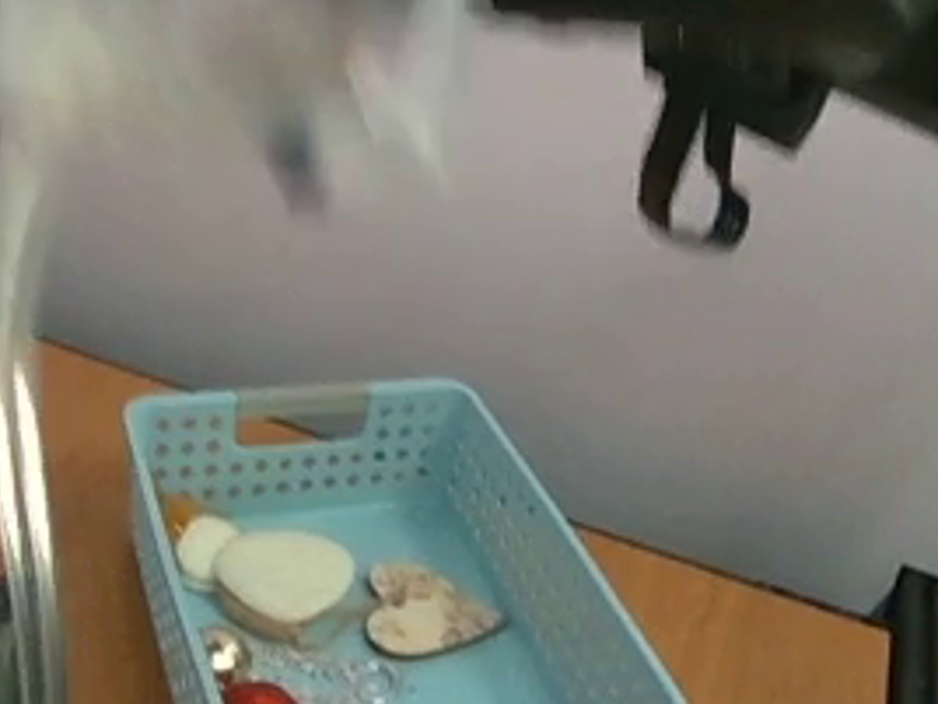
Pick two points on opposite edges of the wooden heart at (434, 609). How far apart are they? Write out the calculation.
True size ~ 6.3 cm
Endpoints: (379, 609), (491, 609)
Apparent size = 491 - 379 = 112 px
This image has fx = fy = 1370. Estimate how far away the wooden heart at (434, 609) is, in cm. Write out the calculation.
Distance = focal length * true size / apparent size = 1370 * 6.3 / 112 = 77.1 cm
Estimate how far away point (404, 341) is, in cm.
95.9
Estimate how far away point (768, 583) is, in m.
0.933
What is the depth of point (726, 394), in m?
0.900
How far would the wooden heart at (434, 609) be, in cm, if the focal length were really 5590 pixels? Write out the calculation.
Distance = focal length * true size / apparent size = 5590 * 6.3 / 112 = 314.4 cm
